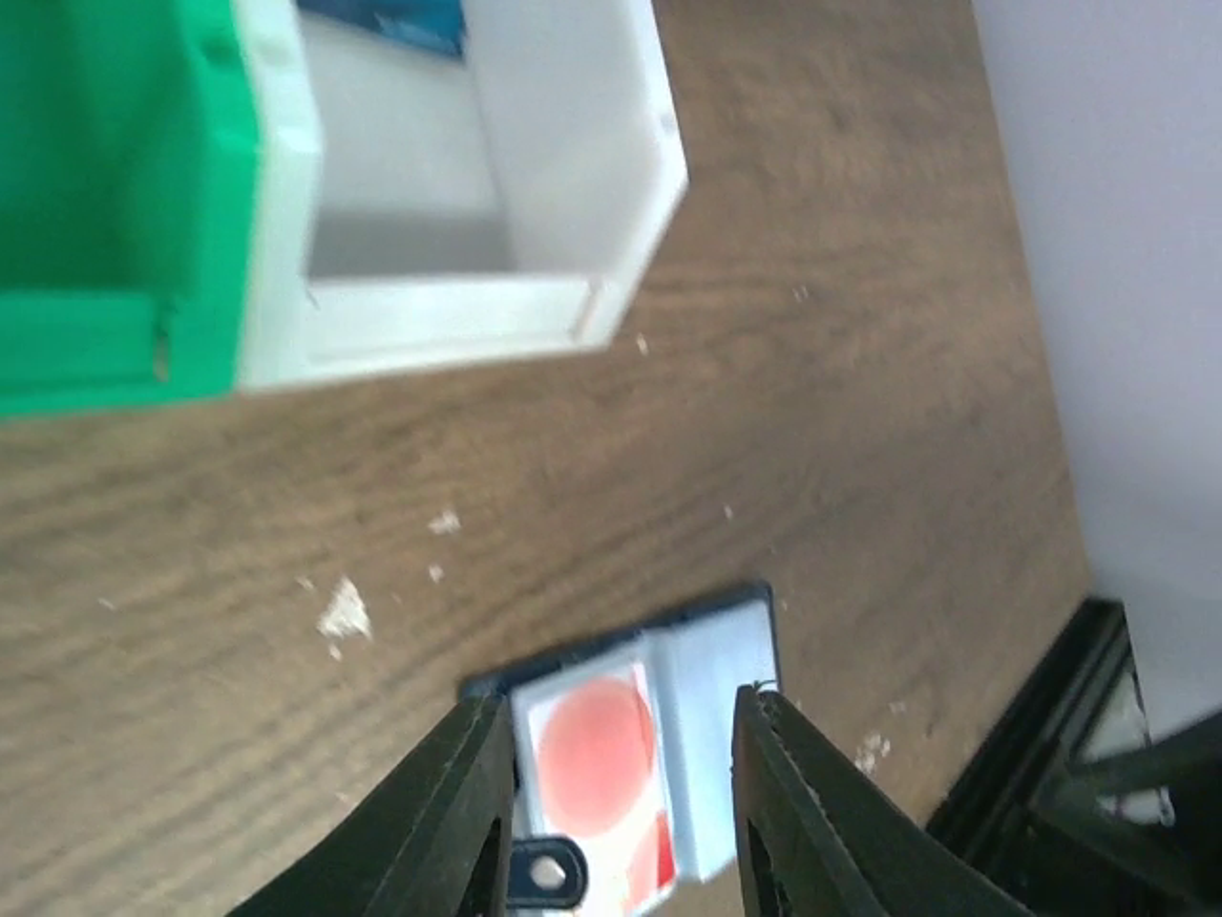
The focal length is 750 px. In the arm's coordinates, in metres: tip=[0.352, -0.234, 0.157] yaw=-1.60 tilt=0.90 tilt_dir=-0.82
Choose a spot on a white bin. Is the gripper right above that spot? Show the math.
White bin: at (482, 214)
Where the gripper would land: (265, 654)
Offset right in the image ≈ 0.061 m
Offset up in the image ≈ 0.145 m
Image right, in the arm's axes = (cos(yaw), sin(yaw)) = (cos(-1.60), sin(-1.60)) = (-0.029, -1.000)
Image up, in the arm's axes = (-sin(yaw), cos(yaw)) = (1.000, -0.029)
Move = offset right × image right + offset up × image up = 0.061 × (-0.029, -1.000) + 0.145 × (1.000, -0.029) = (0.143, -0.065) m
Target = tip + move = (0.352, -0.234) + (0.143, -0.065) = (0.495, -0.299) m
Length of the move = √(0.143² + (-0.065)²) = 0.157 m
Lined up (within 0.02 m)? 0.157 ≥ 0.02, so no
